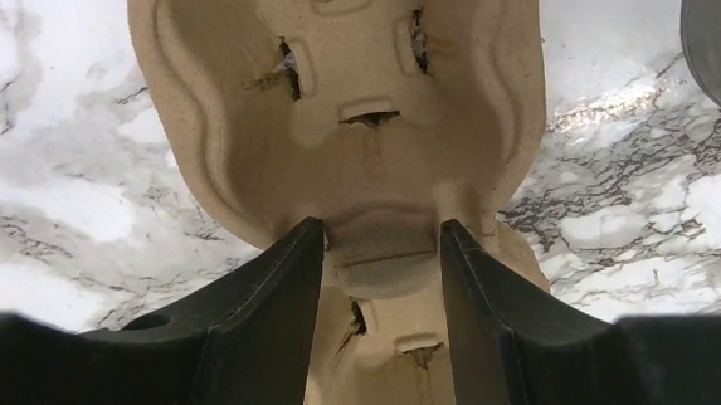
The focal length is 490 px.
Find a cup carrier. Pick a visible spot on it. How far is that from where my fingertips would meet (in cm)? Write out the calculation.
Where the fingertips would meet: at (381, 226), depth ≈ 14.9 cm
Cup carrier: at (349, 20), depth ≈ 16.3 cm
Forward = object depth - fingertip depth = 16.3 - 14.9 = 1.4 cm
Right of the fingertips ≈ -1.1 cm
Down from the fingertips ≈ -6.6 cm
Distance = √(forward² + right² + down²) = √(1.4² + (-1.1)² + (-6.6)²) = 6.8 cm
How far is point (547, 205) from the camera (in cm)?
22.3
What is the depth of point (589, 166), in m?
0.22
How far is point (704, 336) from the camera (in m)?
0.03
